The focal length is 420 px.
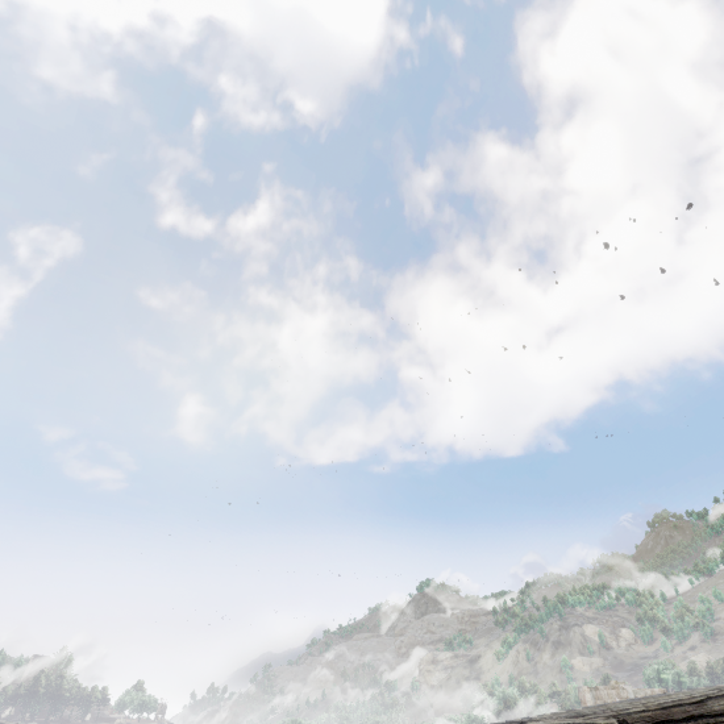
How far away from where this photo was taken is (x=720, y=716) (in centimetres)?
252

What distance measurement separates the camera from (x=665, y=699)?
2.60 metres

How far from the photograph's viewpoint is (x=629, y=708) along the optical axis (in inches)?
98.6

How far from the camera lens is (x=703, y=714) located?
99.2 inches

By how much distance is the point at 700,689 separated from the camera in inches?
108
